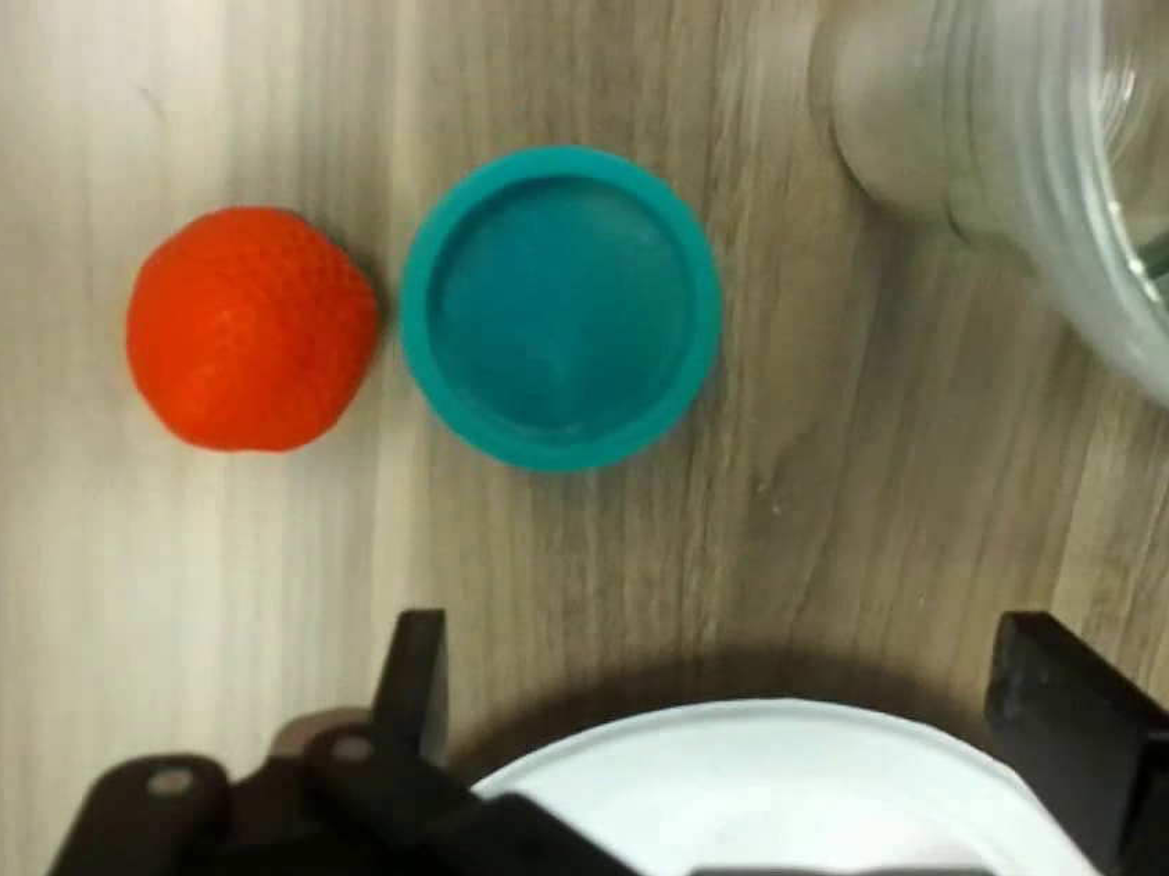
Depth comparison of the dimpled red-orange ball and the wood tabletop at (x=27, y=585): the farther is the wood tabletop.
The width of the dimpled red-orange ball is 1.7 inches.
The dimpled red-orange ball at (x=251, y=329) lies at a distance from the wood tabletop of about 3.9 inches.
